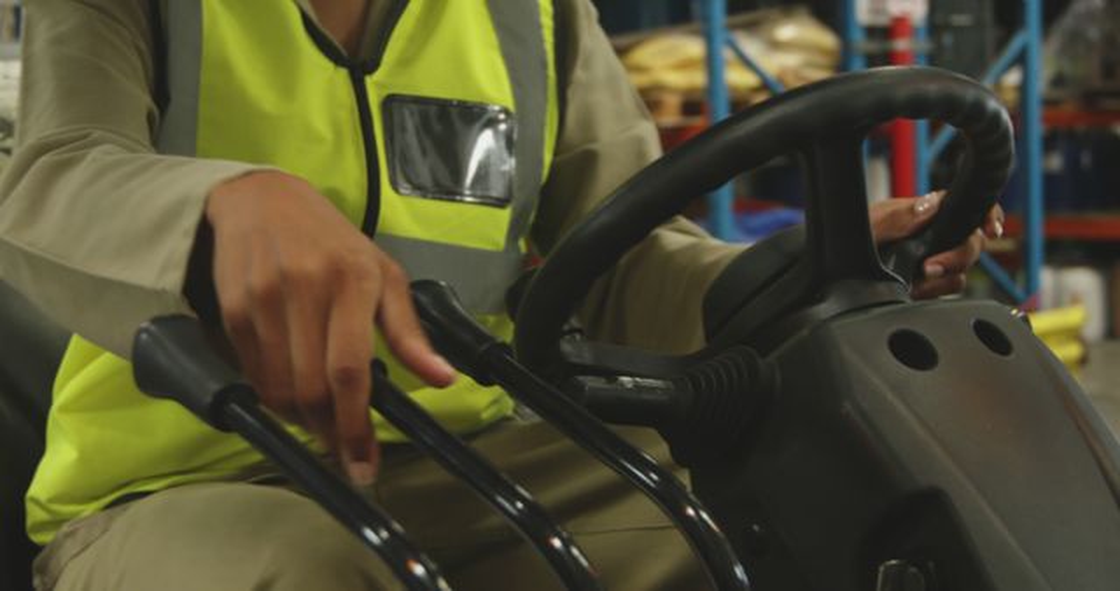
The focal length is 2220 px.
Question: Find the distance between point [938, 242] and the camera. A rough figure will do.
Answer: 57 inches

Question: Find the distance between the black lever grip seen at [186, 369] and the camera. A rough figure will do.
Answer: 45 inches

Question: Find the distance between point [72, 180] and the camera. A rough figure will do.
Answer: 51 inches

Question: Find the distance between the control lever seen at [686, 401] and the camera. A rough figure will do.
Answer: 51 inches

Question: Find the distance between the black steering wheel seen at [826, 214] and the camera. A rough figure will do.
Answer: 51 inches

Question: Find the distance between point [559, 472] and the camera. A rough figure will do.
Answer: 64 inches

